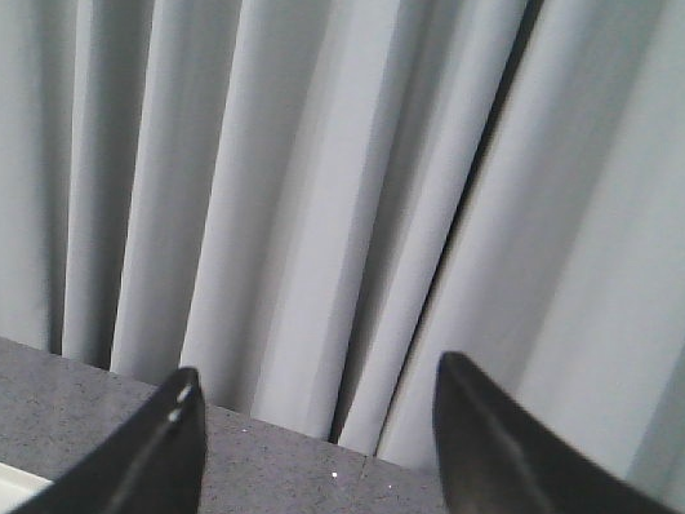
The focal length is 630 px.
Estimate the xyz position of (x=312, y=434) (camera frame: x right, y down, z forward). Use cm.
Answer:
(-3.3, 19.5, 70.8)

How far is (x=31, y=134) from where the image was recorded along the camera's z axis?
68.3 cm

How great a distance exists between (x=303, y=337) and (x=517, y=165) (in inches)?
11.04

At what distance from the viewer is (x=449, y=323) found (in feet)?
2.102

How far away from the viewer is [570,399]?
66.6 cm

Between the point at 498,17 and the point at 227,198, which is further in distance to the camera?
the point at 227,198

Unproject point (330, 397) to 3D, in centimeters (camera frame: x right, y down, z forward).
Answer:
(-1.3, 15.2, 70.1)

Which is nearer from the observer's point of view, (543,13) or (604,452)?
(543,13)

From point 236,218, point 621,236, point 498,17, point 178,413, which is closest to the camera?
point 178,413

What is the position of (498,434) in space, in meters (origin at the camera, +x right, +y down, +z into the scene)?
(0.020, 0.023, 0.085)

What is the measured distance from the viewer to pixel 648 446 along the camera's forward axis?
644mm

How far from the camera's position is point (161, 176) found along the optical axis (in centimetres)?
68.0

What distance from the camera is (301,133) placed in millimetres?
658

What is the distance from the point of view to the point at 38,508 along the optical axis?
0.231ft

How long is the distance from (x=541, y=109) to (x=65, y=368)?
57.5 cm

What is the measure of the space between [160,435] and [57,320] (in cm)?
75.2

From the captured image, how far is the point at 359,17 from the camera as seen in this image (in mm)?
587

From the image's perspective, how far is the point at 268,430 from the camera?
0.698 metres

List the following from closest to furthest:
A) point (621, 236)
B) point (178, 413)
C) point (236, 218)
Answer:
point (178, 413) < point (621, 236) < point (236, 218)

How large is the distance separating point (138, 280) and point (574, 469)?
68.9 cm

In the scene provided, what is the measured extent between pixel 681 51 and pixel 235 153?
1.368 feet

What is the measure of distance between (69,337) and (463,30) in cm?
55.6

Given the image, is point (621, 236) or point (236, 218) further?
point (236, 218)
